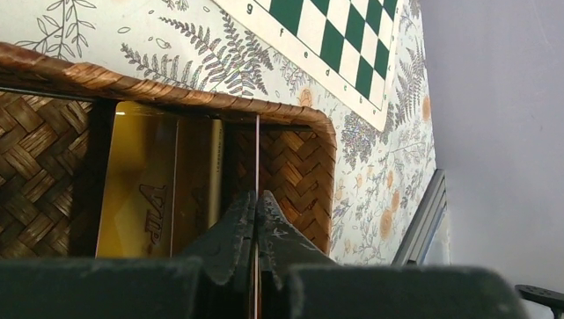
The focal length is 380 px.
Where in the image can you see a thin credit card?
(258, 155)

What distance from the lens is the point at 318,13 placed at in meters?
0.314

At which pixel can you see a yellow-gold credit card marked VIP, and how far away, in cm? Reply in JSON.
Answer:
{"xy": [141, 191], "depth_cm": 16.5}

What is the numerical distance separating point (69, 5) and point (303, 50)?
0.597 ft

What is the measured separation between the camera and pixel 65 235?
155 mm

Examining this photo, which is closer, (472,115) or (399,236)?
(399,236)

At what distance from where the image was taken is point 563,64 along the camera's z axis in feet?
1.697

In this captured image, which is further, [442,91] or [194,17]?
[442,91]

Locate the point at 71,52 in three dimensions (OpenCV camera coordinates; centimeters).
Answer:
(-9.0, -4.6, 15.4)

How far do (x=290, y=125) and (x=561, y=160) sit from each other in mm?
576

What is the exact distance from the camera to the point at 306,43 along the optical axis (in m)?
0.302

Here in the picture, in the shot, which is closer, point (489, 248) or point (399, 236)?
point (399, 236)

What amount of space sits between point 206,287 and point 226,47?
0.209m

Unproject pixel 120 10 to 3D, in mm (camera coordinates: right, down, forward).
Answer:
(-76, -70, 171)

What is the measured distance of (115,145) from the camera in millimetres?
155

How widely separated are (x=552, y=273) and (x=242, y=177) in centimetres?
73.0

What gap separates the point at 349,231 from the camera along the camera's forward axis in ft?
1.300

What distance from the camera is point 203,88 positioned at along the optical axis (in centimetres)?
21.7

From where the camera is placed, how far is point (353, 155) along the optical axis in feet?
1.276
